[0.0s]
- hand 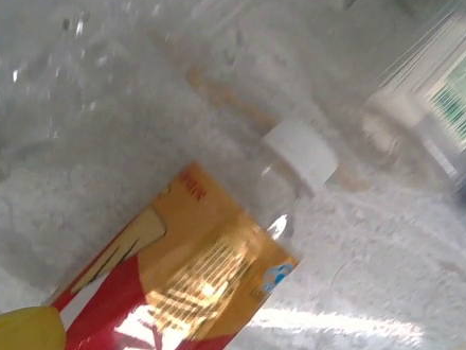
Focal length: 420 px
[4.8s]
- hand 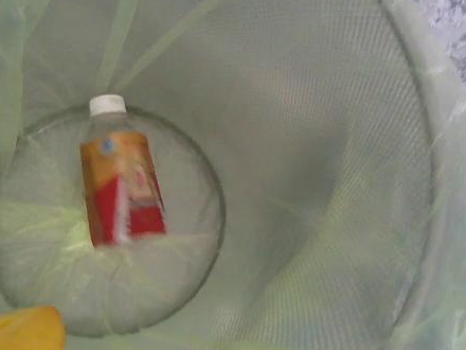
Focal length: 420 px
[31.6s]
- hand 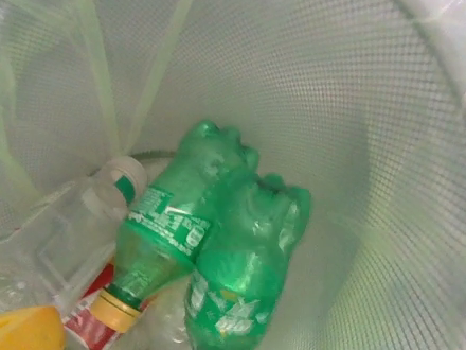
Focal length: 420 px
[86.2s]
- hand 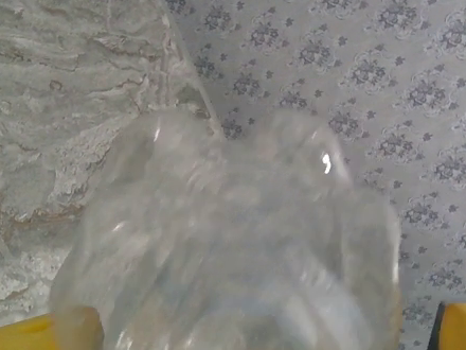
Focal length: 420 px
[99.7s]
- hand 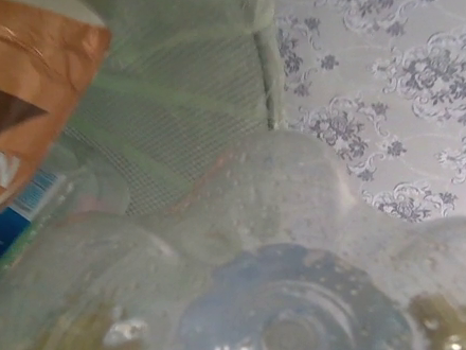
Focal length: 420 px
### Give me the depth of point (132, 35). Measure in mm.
~193 mm

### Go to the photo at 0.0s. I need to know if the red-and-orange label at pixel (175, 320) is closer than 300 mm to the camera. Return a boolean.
true

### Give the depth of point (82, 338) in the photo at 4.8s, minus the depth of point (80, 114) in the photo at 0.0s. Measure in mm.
174 mm

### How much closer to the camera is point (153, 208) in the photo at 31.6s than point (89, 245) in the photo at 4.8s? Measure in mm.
151 mm

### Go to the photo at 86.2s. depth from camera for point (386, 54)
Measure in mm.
~565 mm

